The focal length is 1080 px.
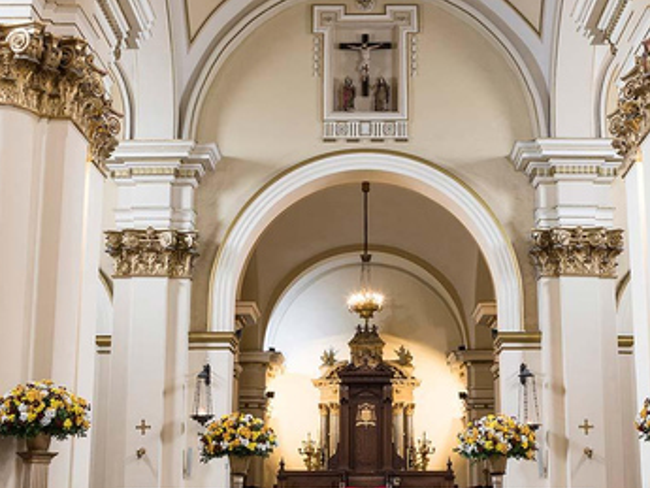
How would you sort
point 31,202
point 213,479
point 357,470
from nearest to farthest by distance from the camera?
1. point 31,202
2. point 213,479
3. point 357,470

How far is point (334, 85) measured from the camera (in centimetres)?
1747

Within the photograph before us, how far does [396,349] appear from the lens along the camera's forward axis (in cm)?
2657

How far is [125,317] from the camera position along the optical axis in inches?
626

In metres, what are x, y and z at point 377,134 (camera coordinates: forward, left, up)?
(17.23, -0.84, 1.72)

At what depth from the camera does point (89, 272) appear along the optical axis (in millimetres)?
13143

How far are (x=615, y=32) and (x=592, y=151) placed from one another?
17.8ft

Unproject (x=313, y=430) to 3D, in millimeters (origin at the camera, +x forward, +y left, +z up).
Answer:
(25671, 269, -4467)

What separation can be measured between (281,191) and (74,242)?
23.6 feet

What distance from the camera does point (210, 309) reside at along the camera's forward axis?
1659cm

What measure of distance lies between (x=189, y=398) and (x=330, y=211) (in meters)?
9.24

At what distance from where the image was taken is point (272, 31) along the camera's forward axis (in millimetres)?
17638

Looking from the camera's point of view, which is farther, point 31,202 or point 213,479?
point 213,479

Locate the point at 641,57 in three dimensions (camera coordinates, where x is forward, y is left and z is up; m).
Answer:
(9.76, -2.85, 1.68)

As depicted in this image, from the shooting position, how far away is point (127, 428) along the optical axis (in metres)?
15.2

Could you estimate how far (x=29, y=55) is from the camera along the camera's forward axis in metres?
9.53

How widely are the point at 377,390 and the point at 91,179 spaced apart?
13242mm

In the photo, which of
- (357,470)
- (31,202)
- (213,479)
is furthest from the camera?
(357,470)

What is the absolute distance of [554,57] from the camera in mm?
16635

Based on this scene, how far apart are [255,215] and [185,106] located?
78.4 inches

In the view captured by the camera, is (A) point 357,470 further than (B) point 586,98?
Yes

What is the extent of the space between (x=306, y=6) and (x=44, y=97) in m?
8.61

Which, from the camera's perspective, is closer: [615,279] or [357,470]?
[615,279]
